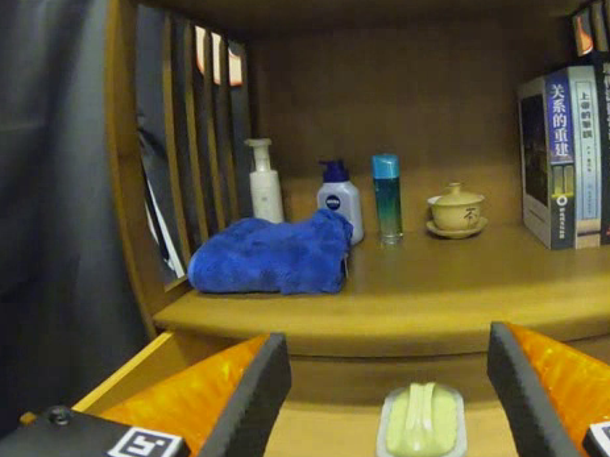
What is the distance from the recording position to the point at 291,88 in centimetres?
70.4

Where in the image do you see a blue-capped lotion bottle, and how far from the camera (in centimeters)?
(340, 198), 65.0 centimeters

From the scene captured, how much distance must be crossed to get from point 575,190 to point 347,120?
389mm

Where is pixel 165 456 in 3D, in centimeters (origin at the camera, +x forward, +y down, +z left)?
(7.6, 5.6, 3.2)

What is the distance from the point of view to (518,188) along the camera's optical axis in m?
0.658

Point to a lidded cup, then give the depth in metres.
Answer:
(456, 211), 0.606 metres

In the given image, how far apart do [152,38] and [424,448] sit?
1.347 metres

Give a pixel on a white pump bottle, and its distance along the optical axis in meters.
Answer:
[264, 182], 0.667 meters

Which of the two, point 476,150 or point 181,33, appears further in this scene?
point 476,150

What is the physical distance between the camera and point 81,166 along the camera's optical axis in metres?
1.096

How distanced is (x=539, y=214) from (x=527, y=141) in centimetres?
13.6

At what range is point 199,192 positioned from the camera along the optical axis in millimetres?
560

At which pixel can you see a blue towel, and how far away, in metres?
[273, 254], 0.470 metres

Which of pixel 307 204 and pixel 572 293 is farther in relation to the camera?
pixel 307 204

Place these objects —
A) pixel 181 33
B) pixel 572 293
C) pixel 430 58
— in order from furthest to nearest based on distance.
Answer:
pixel 430 58 > pixel 181 33 > pixel 572 293

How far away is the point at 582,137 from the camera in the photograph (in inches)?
17.37

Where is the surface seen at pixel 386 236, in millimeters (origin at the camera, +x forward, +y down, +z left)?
(654, 15, -124)

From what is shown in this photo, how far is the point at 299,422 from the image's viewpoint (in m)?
0.400

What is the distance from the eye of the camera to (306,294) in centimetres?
48.1

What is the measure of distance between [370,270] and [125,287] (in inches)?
37.06

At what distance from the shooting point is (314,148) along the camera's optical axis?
72.4 centimetres
